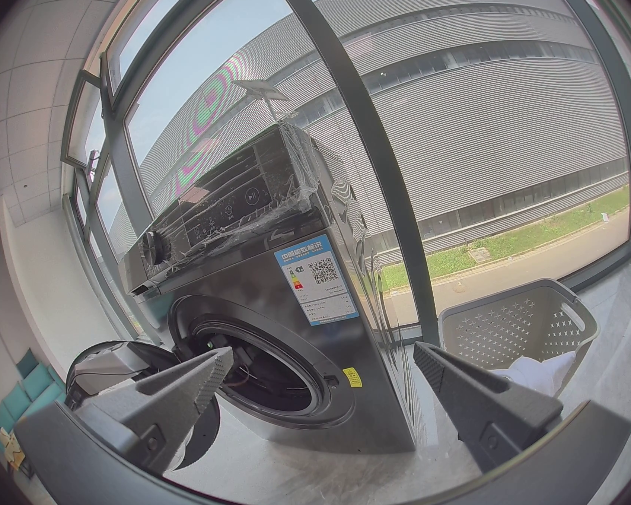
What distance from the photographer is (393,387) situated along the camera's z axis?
27.1 centimetres

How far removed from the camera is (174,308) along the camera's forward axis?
1.159 feet

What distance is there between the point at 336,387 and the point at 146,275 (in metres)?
0.434

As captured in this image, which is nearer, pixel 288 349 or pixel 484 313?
pixel 288 349

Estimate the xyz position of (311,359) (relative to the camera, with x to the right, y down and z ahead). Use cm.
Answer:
(-0.8, 17.6, 29.2)

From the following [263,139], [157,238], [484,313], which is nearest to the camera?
[263,139]

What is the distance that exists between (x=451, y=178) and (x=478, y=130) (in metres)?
0.196

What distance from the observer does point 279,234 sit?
215 mm

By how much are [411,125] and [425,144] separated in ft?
0.252

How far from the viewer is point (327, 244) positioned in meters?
0.208

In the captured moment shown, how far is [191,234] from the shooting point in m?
0.249

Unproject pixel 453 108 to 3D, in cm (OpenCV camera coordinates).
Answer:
(44.3, -46.3, 44.0)

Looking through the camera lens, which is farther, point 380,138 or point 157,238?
point 380,138

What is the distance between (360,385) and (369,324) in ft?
0.455

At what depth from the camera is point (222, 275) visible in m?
0.267

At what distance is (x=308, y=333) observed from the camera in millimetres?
266

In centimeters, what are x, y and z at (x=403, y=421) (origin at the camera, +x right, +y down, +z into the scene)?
(18.3, 35.8, 30.4)

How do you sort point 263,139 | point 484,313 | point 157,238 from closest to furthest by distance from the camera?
point 263,139, point 157,238, point 484,313

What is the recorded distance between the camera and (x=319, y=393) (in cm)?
33.2

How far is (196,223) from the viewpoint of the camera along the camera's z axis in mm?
240

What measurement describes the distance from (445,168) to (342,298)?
0.603 metres

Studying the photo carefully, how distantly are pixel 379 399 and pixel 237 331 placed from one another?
0.284m

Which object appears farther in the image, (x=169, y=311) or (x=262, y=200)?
(x=169, y=311)
